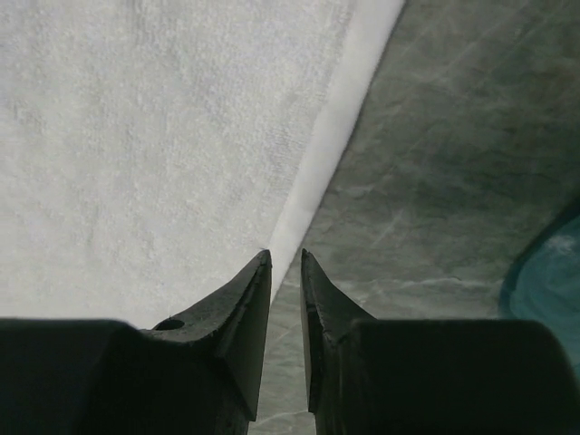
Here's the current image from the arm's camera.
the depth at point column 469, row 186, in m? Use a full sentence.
The distance from the camera to point column 469, row 186 is 0.166 m.
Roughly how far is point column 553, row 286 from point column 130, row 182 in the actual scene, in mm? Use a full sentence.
A string stretched from point column 553, row 286 to point column 130, row 182 would measure 202 mm.
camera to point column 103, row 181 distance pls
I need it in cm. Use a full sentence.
From where the picture was taken, point column 103, row 181 is about 17.5 cm away.
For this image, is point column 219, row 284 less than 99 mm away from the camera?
no
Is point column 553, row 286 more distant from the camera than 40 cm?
no
